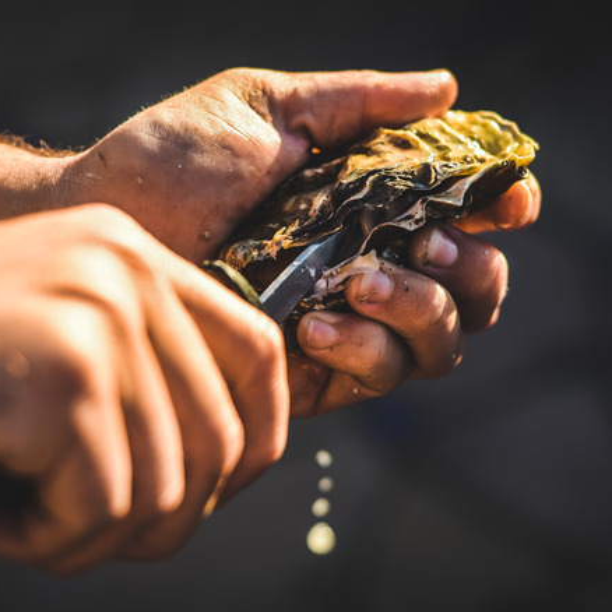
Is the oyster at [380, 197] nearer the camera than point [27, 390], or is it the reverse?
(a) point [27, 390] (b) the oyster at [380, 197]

a

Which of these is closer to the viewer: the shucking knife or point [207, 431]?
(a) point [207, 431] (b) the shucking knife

a

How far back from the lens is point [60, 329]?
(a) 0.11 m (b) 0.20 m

a

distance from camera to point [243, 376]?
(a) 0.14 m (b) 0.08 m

a

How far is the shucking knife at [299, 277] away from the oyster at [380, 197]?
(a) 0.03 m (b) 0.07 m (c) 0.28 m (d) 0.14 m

a

